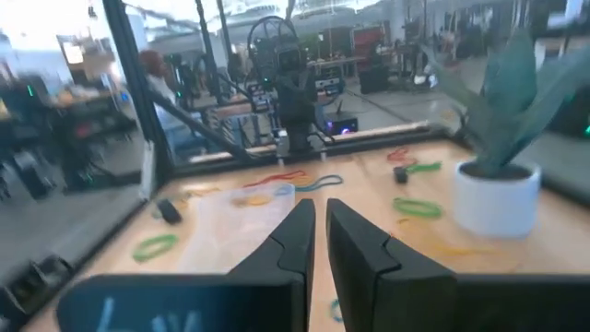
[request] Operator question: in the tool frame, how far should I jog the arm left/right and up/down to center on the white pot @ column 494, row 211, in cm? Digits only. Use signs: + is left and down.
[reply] [-23.2, 12.4]
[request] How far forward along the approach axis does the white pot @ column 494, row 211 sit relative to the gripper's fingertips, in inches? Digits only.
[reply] 8.9
